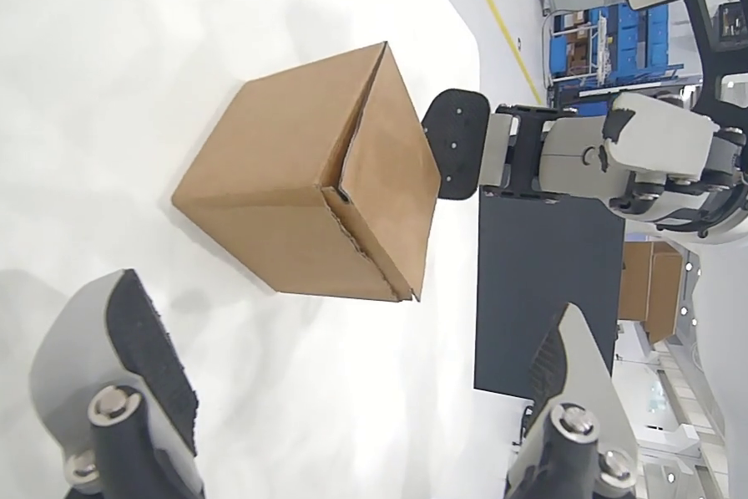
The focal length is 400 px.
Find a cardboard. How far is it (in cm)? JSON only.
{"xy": [315, 179], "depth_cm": 13.2}
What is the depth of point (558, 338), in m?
0.107
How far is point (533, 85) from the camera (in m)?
4.886
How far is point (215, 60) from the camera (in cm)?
18.7
